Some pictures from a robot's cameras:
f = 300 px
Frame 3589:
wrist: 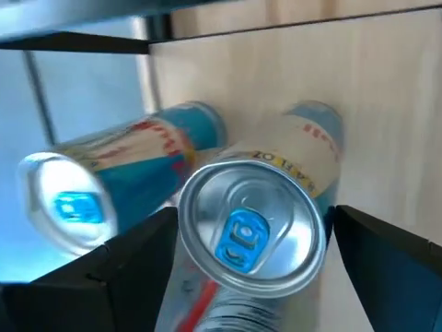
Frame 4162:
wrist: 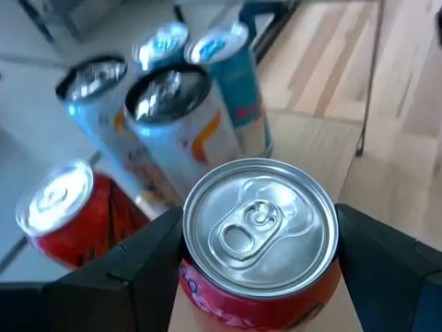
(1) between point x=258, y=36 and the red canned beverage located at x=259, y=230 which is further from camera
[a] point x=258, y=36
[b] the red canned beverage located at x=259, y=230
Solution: a
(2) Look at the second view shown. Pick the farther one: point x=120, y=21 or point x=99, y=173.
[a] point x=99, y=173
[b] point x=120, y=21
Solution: b
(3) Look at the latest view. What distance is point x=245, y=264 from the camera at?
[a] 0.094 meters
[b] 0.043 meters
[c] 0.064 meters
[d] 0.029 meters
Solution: a
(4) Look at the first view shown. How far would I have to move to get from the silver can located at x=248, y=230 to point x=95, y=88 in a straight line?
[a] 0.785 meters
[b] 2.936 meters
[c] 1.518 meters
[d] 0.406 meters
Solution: c
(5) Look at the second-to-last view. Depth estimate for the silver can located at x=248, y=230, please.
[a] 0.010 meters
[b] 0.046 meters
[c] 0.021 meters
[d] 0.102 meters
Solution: d
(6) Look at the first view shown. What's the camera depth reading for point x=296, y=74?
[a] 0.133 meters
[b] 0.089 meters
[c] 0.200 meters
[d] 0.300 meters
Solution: c
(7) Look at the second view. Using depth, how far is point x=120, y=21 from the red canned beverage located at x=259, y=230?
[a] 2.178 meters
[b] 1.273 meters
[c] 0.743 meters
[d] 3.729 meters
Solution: d
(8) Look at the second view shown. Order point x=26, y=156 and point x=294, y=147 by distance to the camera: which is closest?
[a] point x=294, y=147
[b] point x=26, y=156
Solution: a
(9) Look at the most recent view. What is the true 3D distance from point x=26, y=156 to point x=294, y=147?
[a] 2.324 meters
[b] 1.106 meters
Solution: a
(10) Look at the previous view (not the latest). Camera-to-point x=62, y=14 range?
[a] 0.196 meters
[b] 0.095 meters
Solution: b
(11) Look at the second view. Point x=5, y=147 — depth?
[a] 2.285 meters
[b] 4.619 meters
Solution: a
